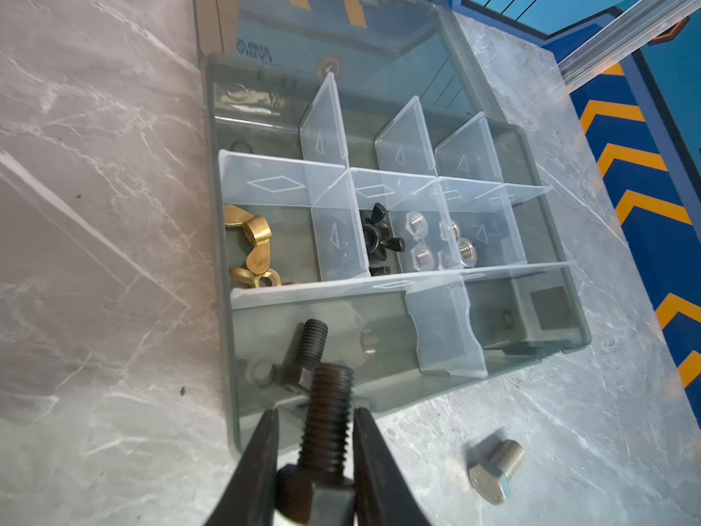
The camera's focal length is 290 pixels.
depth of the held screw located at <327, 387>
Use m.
0.095 metres, roughly.
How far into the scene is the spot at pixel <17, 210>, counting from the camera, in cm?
Approximately 13.1 centimetres.
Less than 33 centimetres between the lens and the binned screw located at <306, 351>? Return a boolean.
true
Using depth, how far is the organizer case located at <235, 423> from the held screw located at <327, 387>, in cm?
They're about 5.6 centimetres apart.
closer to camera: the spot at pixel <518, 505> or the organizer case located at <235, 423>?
The closer one is the organizer case located at <235, 423>.
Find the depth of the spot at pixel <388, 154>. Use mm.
It's roughly 253 millimetres from the lens.
